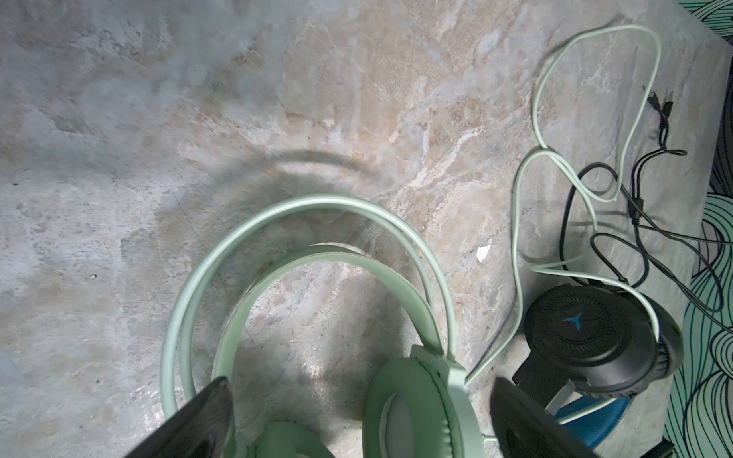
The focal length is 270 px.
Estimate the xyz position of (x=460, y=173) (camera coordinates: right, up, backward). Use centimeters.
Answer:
(8.6, 4.7, -25.1)

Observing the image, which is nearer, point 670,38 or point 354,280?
point 354,280

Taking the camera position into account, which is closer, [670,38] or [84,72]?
[84,72]

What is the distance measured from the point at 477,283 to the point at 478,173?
0.104 meters

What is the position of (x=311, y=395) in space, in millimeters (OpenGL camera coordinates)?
(-44, -124, -209)

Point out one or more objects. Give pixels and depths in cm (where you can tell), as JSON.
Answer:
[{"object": "green headband", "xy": [314, 203]}, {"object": "black headphones", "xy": [592, 334], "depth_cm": 25.7}]

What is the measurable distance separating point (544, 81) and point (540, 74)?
0.044 feet

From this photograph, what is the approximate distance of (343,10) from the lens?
0.624ft

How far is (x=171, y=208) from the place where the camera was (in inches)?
6.21

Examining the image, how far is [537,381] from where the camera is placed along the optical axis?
270 millimetres

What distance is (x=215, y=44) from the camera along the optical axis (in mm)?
160

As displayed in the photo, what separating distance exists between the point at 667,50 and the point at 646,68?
0.190 feet

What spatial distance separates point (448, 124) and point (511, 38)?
10.6 centimetres

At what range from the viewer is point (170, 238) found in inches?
6.26

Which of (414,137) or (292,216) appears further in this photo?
(414,137)

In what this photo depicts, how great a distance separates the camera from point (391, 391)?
20.5 centimetres

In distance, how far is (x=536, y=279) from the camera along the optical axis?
1.045 ft

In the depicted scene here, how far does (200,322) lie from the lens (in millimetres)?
170
